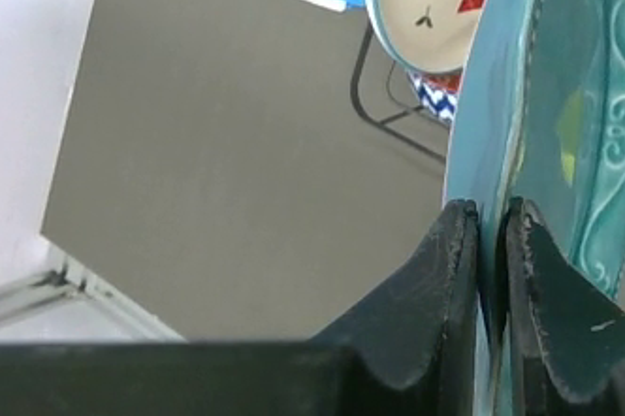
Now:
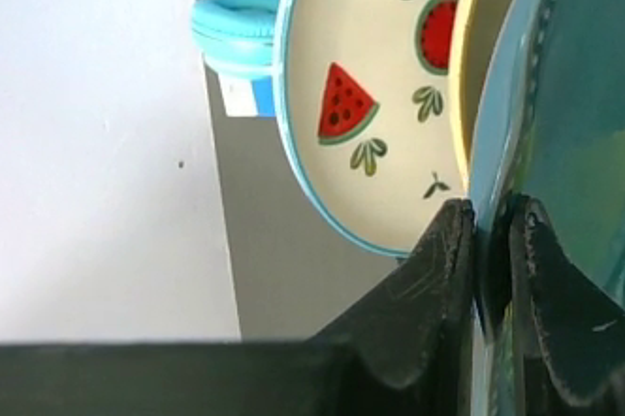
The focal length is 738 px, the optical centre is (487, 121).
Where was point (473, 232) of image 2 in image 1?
on the gripper
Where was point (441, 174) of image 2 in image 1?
[432, 11]
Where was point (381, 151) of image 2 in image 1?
out of view
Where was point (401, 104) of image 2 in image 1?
out of view
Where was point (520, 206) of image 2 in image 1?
on the gripper
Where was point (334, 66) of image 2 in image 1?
out of view
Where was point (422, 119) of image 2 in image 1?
out of view
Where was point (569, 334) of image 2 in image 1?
on the gripper
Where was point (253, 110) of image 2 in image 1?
out of view
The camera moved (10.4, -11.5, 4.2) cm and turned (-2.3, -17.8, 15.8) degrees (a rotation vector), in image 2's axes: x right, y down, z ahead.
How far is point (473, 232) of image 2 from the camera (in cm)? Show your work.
Match in image 1: it moves with the camera, so can't triangulate
Depth ≈ 12.7 cm
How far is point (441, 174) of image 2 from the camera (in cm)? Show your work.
Match in image 1: (432, 11)
Lens distortion: small
Corrected for the turn = (432, 11) rotated by (2.3, 17.8, -15.8) degrees = (629, -34)
Shift in y = -34 - 174 = -208 px
Pixels from centre = -34 - 121 = -155 px
Depth = (focal length * move down - pixels from centre * move ahead) / shift = (738 * (-11.5) - (-155) * 4.2) / (-208) = (-8487 - (-651)) / (-208) = -7836 / (-208) = 37.7 cm
